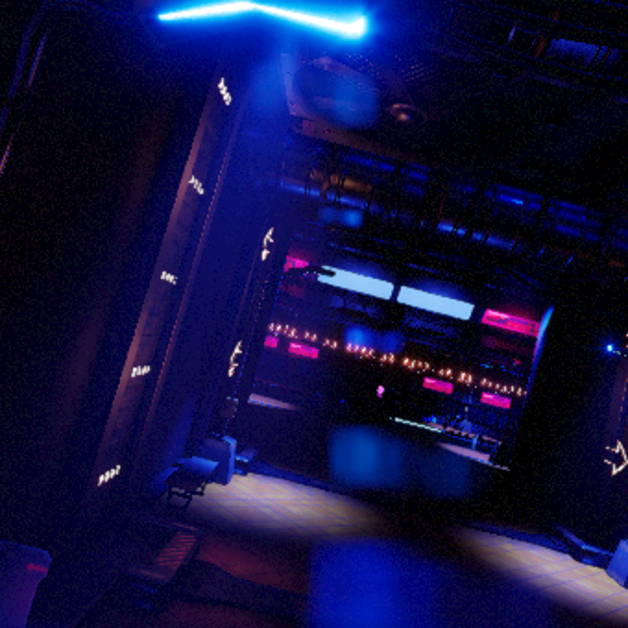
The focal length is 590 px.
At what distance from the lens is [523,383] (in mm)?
49462

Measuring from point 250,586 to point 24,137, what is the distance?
7.73 metres

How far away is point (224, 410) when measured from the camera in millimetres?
16169

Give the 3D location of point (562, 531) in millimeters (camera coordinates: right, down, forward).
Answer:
(7705, 6634, 18309)

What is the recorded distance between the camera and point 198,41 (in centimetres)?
899

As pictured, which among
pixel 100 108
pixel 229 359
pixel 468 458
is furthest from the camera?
pixel 468 458

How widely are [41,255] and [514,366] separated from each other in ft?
111

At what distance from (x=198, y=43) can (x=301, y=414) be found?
87.0ft

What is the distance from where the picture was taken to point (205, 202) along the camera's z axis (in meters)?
11.0

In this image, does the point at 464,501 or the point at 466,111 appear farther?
the point at 464,501

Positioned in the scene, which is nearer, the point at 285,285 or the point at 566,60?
the point at 566,60

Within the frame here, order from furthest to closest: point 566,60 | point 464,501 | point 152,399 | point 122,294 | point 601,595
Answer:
point 464,501
point 601,595
point 152,399
point 122,294
point 566,60

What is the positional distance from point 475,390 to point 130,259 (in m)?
44.9

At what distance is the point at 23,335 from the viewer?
6.57 meters

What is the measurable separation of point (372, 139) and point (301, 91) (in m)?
2.02

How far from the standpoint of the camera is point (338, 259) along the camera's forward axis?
1387 inches

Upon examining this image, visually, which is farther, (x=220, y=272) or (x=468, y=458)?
(x=468, y=458)

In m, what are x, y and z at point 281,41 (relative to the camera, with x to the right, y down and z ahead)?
(-0.48, -4.17, 8.76)

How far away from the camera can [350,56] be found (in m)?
9.34

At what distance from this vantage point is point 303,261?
35.5 m

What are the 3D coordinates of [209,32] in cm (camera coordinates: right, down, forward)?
(-64, -176, 359)

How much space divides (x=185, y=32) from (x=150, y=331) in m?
7.29

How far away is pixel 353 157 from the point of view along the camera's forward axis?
44.1 feet
